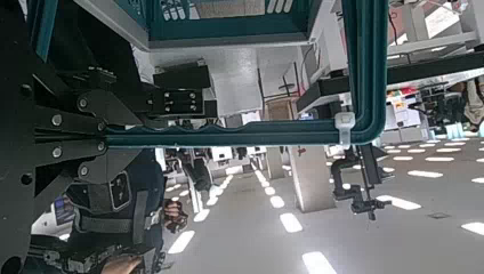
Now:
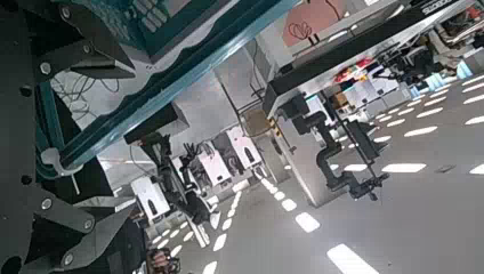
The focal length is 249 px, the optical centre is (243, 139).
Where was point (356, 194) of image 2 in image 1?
[357, 209]
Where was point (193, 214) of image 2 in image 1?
[197, 179]
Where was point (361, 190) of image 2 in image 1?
[363, 206]
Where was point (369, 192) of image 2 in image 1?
[369, 211]
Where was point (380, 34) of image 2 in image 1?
[435, 69]
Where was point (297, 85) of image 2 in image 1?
[342, 91]
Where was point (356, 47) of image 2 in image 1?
[409, 74]
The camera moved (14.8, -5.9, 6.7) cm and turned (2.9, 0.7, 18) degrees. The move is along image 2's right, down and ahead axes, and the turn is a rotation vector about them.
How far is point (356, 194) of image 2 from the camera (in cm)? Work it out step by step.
Same point in image 1: (357, 209)
Lens distortion: small
Corrected for the turn = (357, 209) rotated by (-2.9, -0.7, -18) degrees = (373, 183)
Shift in x = 373 - 356 = 17 px
Pixels from centre = 373 - 243 = 130 px
Depth = (focal length * move right - pixels from centre * move ahead) / shift = (249 * 14.8 - 130 * 6.7) / 17 = (3685.2 - 871) / 17 = 2814.2 / 17 = 165.5 cm
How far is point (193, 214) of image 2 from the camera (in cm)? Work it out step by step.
Same point in image 1: (197, 179)
Lens distortion: small
Corrected for the turn = (197, 179) rotated by (-2.9, -0.7, -18) degrees = (210, 205)
Shift in x = 210 - 193 = 17 px
Pixels from centre = 210 - 243 = -33 px
Depth = (focal length * move right - pixels from centre * move ahead) / shift = (249 * 14.8 - (-33) * 6.7) / 17 = (3685.2 - (-221.1)) / 17 = 3906.3 / 17 = 229.8 cm
